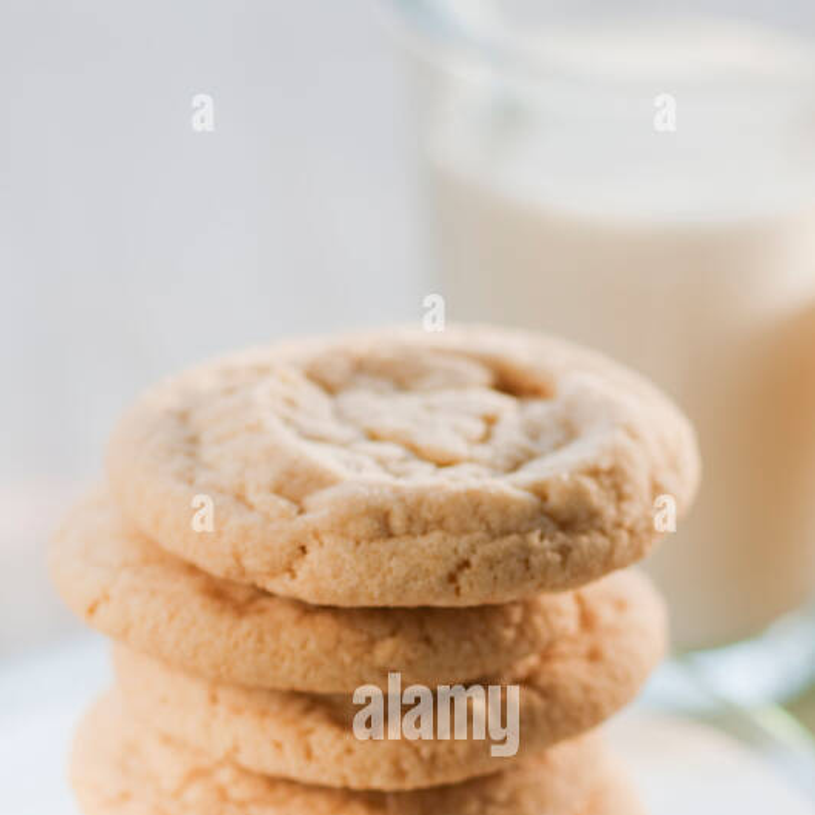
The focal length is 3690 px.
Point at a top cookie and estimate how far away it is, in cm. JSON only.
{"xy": [404, 469], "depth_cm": 49.0}
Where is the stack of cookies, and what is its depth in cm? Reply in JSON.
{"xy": [373, 643], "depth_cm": 48.2}
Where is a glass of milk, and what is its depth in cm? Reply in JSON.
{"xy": [687, 201], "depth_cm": 64.2}
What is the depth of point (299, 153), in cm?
83.5
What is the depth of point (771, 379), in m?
0.66
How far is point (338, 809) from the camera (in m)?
0.50
